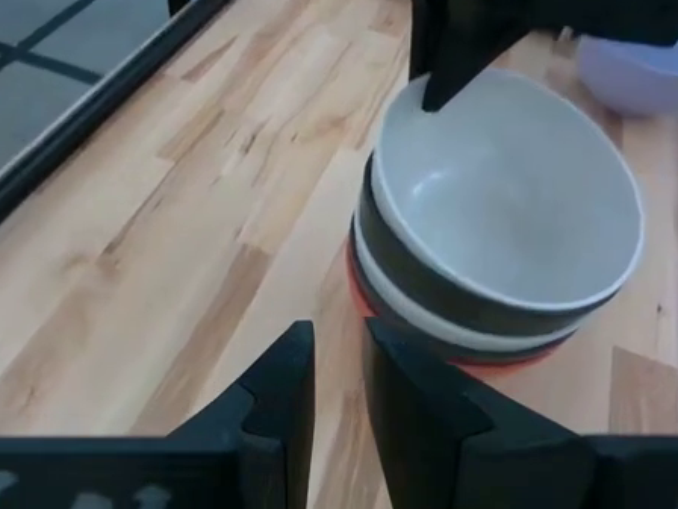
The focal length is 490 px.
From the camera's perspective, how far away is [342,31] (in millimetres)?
611

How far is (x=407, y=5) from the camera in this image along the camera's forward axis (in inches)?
26.09

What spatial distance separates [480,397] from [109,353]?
325 millimetres

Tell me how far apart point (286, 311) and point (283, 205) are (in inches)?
4.22

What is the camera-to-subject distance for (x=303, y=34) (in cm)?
59.8

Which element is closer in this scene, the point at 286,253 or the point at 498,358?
the point at 498,358

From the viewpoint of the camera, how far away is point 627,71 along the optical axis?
51.0 centimetres

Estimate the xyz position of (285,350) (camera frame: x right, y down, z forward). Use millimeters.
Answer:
(-10, 17, 86)

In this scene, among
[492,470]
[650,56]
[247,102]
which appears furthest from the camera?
[650,56]

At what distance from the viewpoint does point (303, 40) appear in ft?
1.941

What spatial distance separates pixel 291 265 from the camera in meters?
0.396

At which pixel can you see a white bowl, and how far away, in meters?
[506,190], 0.319 meters

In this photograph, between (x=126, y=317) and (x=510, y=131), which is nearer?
(x=510, y=131)

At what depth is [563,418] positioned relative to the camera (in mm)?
349

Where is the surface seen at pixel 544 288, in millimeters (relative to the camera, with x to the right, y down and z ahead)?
(112, 19, 282)

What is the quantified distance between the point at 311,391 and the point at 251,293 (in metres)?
0.302

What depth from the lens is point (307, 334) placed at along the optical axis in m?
0.095

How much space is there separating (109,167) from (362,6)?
0.406 metres
